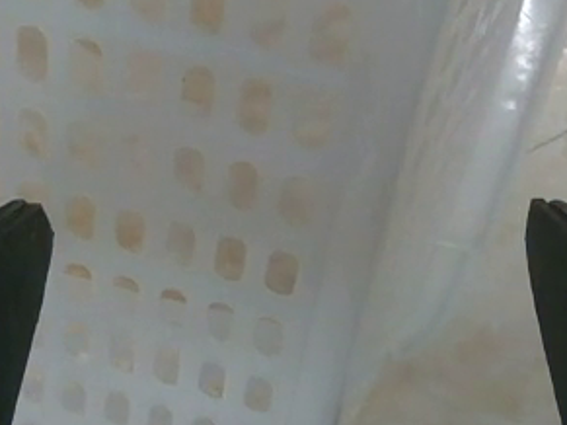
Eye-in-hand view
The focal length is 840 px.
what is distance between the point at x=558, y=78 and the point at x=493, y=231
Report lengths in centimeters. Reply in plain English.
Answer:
Measured point to point, the point at x=558, y=78 and the point at x=493, y=231 are 5.3 centimeters apart.
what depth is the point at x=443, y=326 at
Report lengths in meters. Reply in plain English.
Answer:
Along the camera's viewing axis, the point at x=443, y=326 is 0.282 meters out.
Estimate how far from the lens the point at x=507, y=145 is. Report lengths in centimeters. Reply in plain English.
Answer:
The z-distance from the camera to the point at x=507, y=145 is 24.0 centimeters.
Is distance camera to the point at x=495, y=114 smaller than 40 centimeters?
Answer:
Yes
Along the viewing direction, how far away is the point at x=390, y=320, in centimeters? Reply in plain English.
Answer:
From the viewpoint of this photo, the point at x=390, y=320 is 28.5 centimeters away.
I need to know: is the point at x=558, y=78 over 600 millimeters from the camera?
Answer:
No
